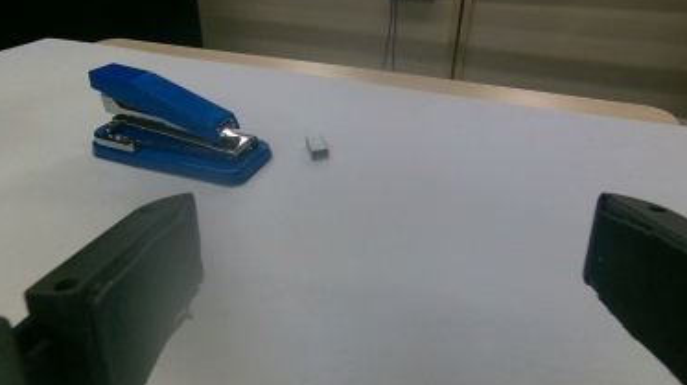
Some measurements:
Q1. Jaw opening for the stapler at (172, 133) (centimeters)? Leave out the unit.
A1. 5.9

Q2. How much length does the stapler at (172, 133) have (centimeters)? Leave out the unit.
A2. 13.1

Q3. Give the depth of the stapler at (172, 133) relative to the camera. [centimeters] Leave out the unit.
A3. 28.1

